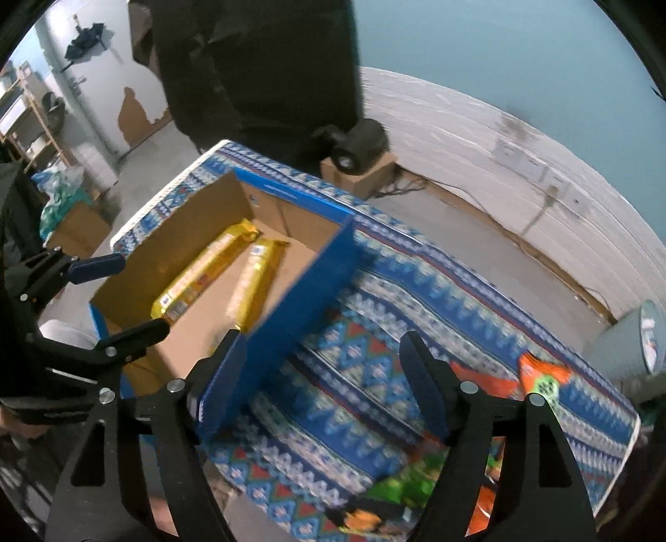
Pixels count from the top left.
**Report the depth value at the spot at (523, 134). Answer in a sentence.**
I'd estimate 18.3 inches.

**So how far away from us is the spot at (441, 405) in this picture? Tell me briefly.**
Somewhere near 2.6 inches.

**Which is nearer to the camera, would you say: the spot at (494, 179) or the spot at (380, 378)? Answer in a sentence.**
The spot at (380, 378) is closer to the camera.

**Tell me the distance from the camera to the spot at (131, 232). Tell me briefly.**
Somewhere near 18.6 inches.

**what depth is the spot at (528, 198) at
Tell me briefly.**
Approximately 23.0 inches.

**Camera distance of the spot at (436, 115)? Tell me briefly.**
Depth: 25.3 inches.

